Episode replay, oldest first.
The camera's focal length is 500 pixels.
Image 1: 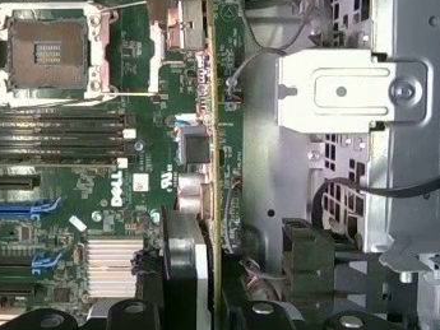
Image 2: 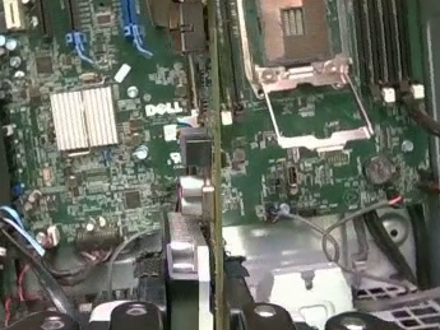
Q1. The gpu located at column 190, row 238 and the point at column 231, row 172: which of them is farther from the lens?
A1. point at column 231, row 172

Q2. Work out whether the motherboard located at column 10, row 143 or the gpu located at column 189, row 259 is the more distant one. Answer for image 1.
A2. motherboard

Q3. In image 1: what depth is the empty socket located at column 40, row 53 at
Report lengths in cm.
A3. 35.0

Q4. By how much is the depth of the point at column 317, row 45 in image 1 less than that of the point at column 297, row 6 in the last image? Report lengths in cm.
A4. 4.7

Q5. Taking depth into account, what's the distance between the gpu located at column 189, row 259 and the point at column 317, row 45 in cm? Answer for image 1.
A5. 21.1

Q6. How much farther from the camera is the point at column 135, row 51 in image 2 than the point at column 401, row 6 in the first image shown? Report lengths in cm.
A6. 6.3

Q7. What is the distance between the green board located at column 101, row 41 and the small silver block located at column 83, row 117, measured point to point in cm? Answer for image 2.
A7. 5.7

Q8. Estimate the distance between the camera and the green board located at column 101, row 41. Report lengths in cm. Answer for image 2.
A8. 35.0

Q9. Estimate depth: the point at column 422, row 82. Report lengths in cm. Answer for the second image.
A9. 37.7

